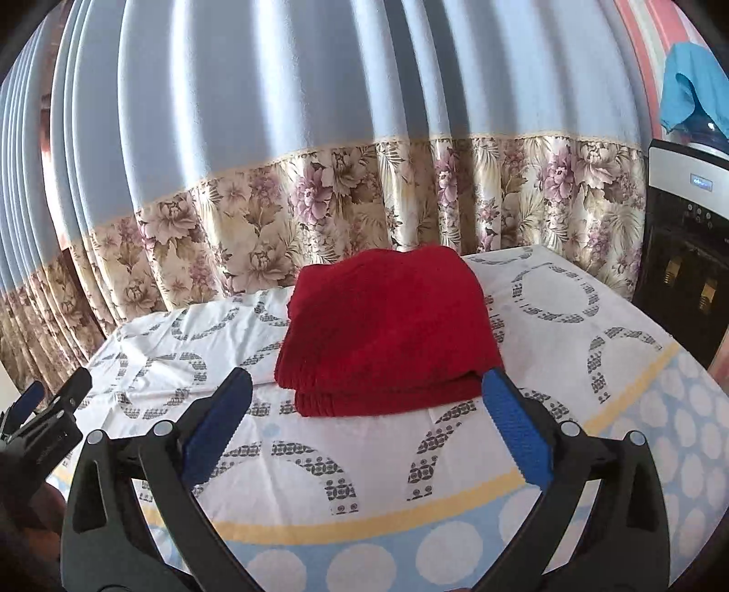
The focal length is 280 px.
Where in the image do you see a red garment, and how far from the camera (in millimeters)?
(387,333), 248 millimeters

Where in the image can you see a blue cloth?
(693, 87)

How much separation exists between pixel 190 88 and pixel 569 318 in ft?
2.788

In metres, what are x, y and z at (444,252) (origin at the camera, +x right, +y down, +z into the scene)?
(0.104, -0.050, 0.358)

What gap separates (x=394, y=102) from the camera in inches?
19.24

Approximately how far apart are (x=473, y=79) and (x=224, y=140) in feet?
1.920

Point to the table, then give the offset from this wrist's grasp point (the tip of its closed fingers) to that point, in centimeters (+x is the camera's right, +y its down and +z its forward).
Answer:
(570,346), offset (24.6, 3.1, 13.9)

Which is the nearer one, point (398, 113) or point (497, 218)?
point (398, 113)

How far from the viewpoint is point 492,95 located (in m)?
0.485

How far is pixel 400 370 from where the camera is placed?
0.229m

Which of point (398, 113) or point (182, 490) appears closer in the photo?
point (182, 490)

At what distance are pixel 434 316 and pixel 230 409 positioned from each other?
0.645 feet

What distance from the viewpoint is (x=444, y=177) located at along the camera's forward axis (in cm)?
56.7

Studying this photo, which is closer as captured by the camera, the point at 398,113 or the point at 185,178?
the point at 398,113

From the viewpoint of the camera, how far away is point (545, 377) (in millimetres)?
242

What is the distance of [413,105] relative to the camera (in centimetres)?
51.7

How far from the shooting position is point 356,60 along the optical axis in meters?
0.494

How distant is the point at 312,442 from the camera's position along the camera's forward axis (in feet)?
0.752

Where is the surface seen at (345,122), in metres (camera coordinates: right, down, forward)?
(-0.046, -0.398, 0.577)

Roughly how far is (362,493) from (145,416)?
0.969ft
